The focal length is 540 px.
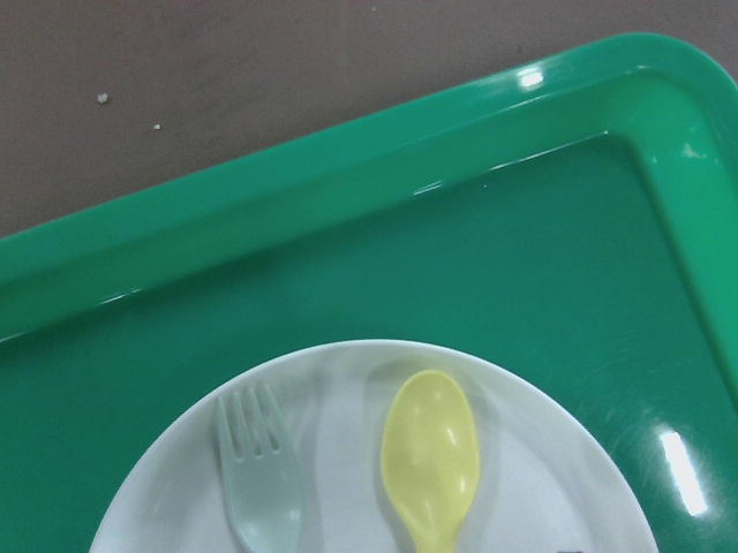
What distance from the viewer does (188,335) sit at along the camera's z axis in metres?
0.187

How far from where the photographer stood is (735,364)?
190 mm

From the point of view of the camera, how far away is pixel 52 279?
0.165 meters

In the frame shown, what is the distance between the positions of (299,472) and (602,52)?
0.169 m

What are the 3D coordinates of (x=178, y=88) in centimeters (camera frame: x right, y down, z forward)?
(-7.1, -7.1, 20.0)

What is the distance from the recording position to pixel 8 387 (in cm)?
18.2

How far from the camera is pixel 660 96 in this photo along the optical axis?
0.182 meters

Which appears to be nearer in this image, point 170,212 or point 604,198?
point 170,212

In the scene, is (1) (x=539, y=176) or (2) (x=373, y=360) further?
(1) (x=539, y=176)

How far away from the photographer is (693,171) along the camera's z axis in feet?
0.609

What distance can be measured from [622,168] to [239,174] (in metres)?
0.139

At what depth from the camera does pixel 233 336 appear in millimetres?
187

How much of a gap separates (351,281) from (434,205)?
41 millimetres

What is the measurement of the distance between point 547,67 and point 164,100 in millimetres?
136

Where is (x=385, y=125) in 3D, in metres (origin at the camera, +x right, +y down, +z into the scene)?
(0.005, -0.048, 0.167)

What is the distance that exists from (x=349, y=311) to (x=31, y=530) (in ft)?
0.423

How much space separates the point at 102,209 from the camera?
0.161 m

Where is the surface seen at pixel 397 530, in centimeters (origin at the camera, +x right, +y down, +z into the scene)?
(0.9, 8.3, 17.7)

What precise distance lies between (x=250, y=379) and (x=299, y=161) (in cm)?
7.0

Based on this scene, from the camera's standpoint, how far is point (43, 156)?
195 millimetres

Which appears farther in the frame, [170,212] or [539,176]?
[539,176]
